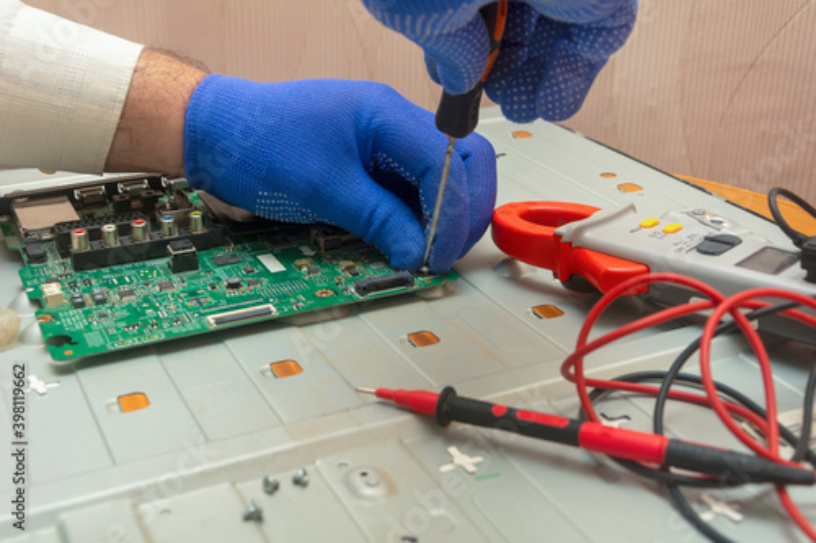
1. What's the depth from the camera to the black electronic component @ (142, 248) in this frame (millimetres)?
Approx. 669 millimetres
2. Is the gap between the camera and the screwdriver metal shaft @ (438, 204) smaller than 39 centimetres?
No
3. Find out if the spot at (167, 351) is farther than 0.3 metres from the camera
Yes
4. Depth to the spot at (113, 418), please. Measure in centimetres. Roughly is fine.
Approx. 56 centimetres
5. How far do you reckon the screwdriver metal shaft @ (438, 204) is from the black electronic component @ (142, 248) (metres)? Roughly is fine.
Approx. 0.15 metres
